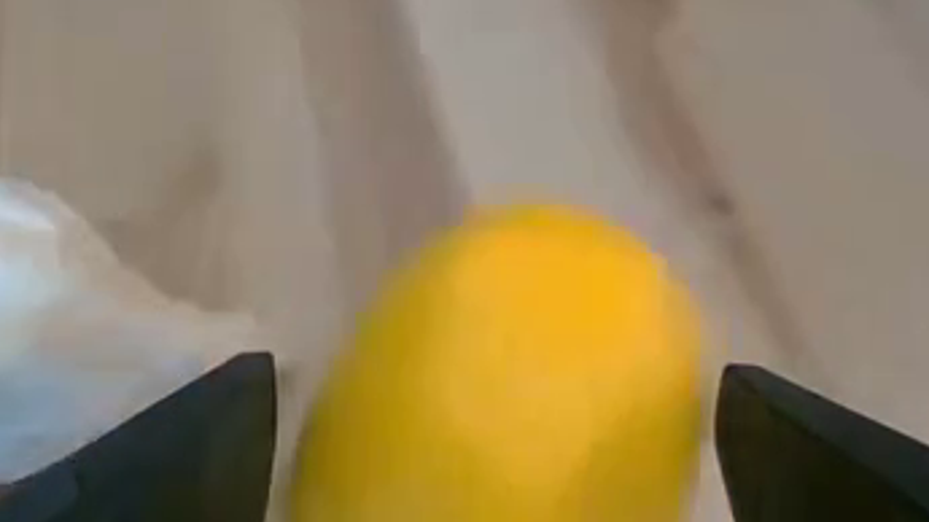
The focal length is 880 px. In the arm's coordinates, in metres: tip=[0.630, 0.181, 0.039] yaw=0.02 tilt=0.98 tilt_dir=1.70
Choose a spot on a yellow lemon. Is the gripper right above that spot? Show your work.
Yellow lemon: pixel (499, 456)
Where the gripper would land: (511, 390)
Gap right in the picture ≈ -0.001 m
Gap up in the picture ≈ -0.012 m
Picture right, in the arm's axes = (cos(yaw), sin(yaw)) = (cos(0.02), sin(0.02)) = (1.000, 0.020)
Picture up, in the arm's axes = (-sin(yaw), cos(yaw)) = (-0.020, 1.000)
Move = gap right · picture right + gap up · picture up = -0.001 · (1.000, 0.020) + (-0.012) · (-0.020, 1.000) = (-0.001, -0.012) m
Goal = tip + move = (0.630, 0.181) + (-0.001, -0.012) = (0.629, 0.169) m
Distance to move = √((-0.001)² + (-0.012)²) = 0.012 m
Lined up (within 0.02 m)? 0.012 < 0.02, so yes
